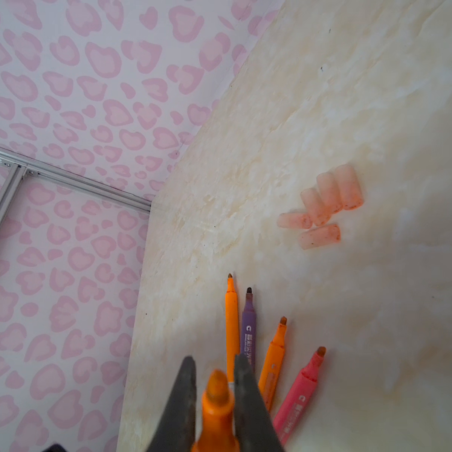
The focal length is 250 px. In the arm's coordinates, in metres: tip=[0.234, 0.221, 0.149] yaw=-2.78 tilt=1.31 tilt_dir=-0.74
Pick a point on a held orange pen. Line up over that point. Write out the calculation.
Held orange pen: pixel (216, 399)
Going straight down, the gripper lands at: (410, 381)
Gap right in the image ≈ 0.012 m, ignoring height (the point only appears left of the landing spot because of the viewpoint)
Gap up in the image ≈ -0.008 m
Image right, in the arm's axes = (cos(yaw), sin(yaw)) = (cos(-2.78), sin(-2.78)) = (-0.935, -0.354)
Image up, in the arm's axes = (-sin(yaw), cos(yaw)) = (0.354, -0.935)
Move = gap right × image right + gap up × image up = 0.012 × (-0.935, -0.354) + (-0.008) × (0.354, -0.935) = (-0.014, 0.003) m
Target = tip + move = (0.234, 0.221) + (-0.014, 0.003) = (0.220, 0.224) m
Distance to move = √((-0.014)² + 0.003²) = 0.014 m
Lined up before moving (within 0.02 m)? 0.014 < 0.02, so yes
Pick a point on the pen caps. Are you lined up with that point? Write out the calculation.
Pen caps: pixel (320, 207)
Going straight down, the gripper lands at: (410, 381)
Gap right in the image ≈ -0.018 m
Gap up in the image ≈ 0.132 m
Image right, in the arm's axes = (cos(yaw), sin(yaw)) = (cos(-2.78), sin(-2.78)) = (-0.935, -0.354)
Image up, in the arm's axes = (-sin(yaw), cos(yaw)) = (0.354, -0.935)
Move = gap right × image right + gap up × image up = -0.018 × (-0.935, -0.354) + 0.132 × (0.354, -0.935) = (0.064, -0.117) m
Target = tip + move = (0.234, 0.221) + (0.064, -0.117) = (0.298, 0.104) m
Distance to move = √(0.064² + (-0.117)²) = 0.133 m
Lined up (within 0.02 m)? 0.133 ≥ 0.02, so no
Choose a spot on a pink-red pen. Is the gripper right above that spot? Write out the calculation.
Pink-red pen: pixel (303, 391)
Going straight down, the gripper lands at: (410, 381)
Gap right in the image ≈ -0.075 m
Gap up in the image ≈ -0.003 m
Image right, in the arm's axes = (cos(yaw), sin(yaw)) = (cos(-2.78), sin(-2.78)) = (-0.935, -0.354)
Image up, in the arm's axes = (-sin(yaw), cos(yaw)) = (0.354, -0.935)
Move = gap right × image right + gap up × image up = -0.075 × (-0.935, -0.354) + (-0.003) × (0.354, -0.935) = (0.069, 0.029) m
Target = tip + move = (0.234, 0.221) + (0.069, 0.029) = (0.303, 0.250) m
Distance to move = √(0.069² + 0.029²) = 0.075 m
Lined up (within 0.02 m)? 0.075 ≥ 0.02, so no
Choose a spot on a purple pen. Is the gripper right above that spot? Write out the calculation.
Purple pen: pixel (248, 329)
Going straight down, the gripper lands at: (410, 381)
Gap right in the image ≈ -0.136 m
Gap up in the image ≈ 0.054 m
Image right, in the arm's axes = (cos(yaw), sin(yaw)) = (cos(-2.78), sin(-2.78)) = (-0.935, -0.354)
Image up, in the arm's axes = (-sin(yaw), cos(yaw)) = (0.354, -0.935)
Move = gap right × image right + gap up × image up = -0.136 × (-0.935, -0.354) + 0.054 × (0.354, -0.935) = (0.146, -0.002) m
Target = tip + move = (0.234, 0.221) + (0.146, -0.002) = (0.380, 0.219) m
Distance to move = √(0.146² + (-0.002)²) = 0.146 m
Lined up (within 0.02 m)? 0.146 ≥ 0.02, so no
